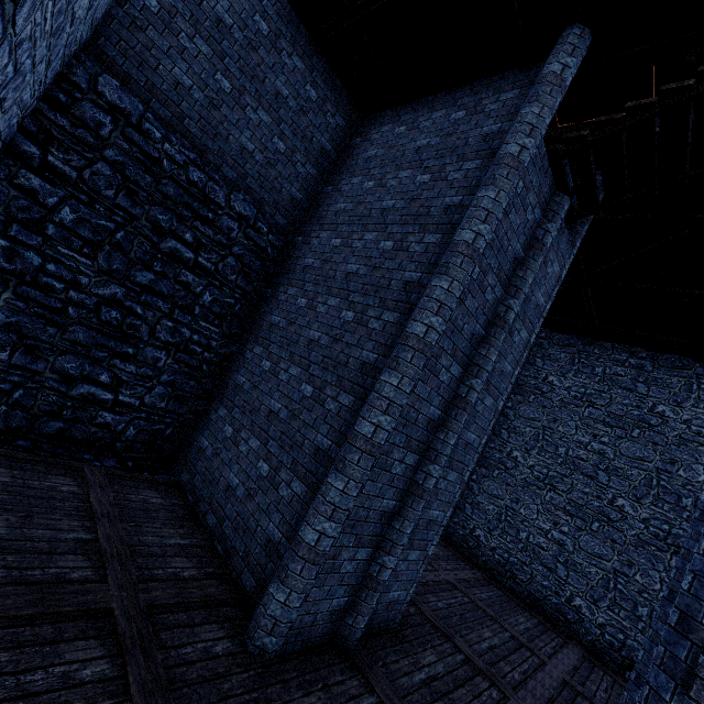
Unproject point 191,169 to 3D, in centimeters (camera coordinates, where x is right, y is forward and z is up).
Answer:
(-306, 674, 348)

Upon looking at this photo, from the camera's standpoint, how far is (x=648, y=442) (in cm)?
1182

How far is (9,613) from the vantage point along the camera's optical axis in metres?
3.21

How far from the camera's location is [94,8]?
15.0 feet

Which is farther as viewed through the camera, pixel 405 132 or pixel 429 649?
pixel 405 132

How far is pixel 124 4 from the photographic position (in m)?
5.79

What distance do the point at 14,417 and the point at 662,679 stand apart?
29.2ft

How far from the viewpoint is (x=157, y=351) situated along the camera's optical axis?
22.7ft

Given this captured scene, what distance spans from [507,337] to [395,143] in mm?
4936

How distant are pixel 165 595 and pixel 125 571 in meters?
0.58

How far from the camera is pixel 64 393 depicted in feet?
19.9

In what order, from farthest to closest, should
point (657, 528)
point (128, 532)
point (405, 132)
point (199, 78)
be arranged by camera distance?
point (657, 528) > point (405, 132) > point (199, 78) > point (128, 532)

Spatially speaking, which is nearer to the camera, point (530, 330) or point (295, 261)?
point (530, 330)

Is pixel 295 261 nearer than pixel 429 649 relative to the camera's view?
No

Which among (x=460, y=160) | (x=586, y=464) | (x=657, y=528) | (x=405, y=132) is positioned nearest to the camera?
(x=460, y=160)

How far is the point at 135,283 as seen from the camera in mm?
6480

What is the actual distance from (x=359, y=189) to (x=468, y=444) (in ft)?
19.2

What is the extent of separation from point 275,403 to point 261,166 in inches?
210

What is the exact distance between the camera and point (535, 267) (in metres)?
5.89

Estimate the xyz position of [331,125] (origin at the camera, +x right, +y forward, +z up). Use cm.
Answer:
(-51, 875, 562)

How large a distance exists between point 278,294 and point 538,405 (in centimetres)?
1175

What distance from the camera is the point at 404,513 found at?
5344 millimetres

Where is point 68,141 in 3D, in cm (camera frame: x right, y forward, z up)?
(-437, 543, 325)
